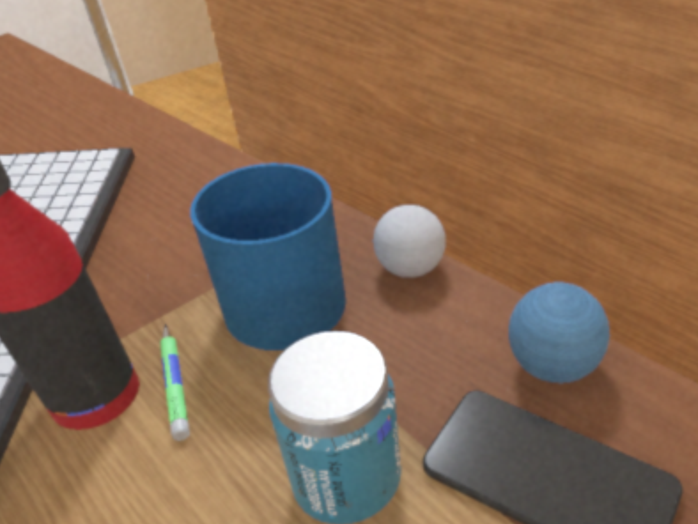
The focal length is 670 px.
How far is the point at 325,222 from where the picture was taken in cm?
44.6

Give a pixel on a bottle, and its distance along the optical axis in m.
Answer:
[36, 294], 0.384 m

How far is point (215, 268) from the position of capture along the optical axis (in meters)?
0.455

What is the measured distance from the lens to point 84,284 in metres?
0.409

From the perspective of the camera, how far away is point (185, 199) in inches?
25.49

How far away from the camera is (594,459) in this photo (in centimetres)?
38.0

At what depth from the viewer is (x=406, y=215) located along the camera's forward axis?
1.652 feet

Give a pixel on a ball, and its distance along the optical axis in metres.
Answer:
[410, 241], 0.496 metres

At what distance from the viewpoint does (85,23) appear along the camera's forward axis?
1458mm

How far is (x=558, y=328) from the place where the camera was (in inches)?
15.61

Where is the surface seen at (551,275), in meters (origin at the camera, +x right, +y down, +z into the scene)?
(0.292, 0.019, 0.919)
